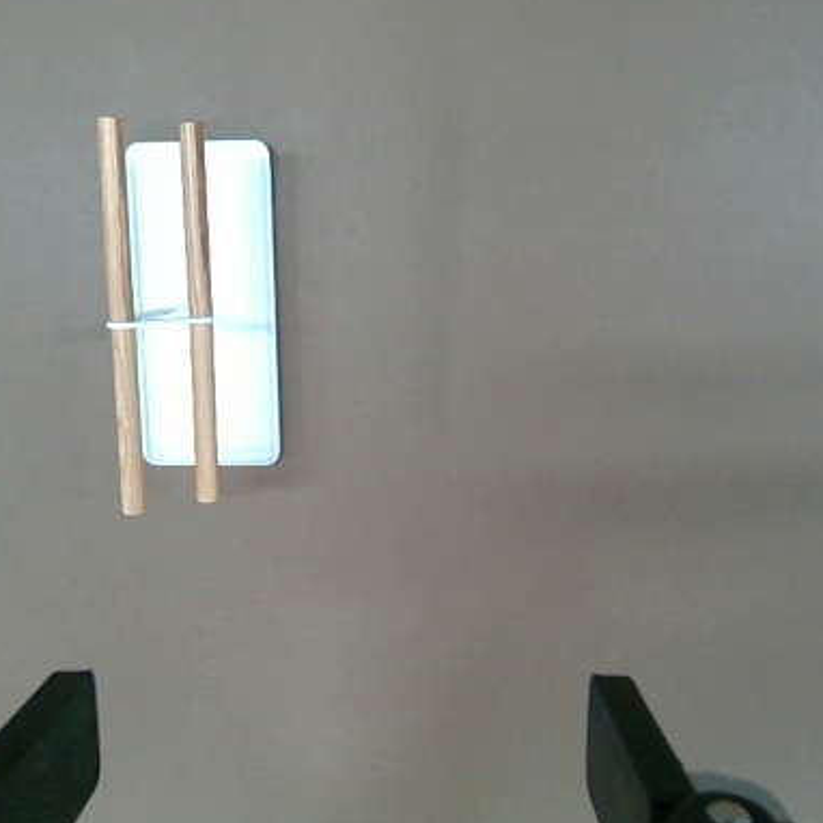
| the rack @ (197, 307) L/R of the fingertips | left |
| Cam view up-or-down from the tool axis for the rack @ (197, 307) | up |
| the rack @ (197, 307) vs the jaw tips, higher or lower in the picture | higher |
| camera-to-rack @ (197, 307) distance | 56.0 cm |
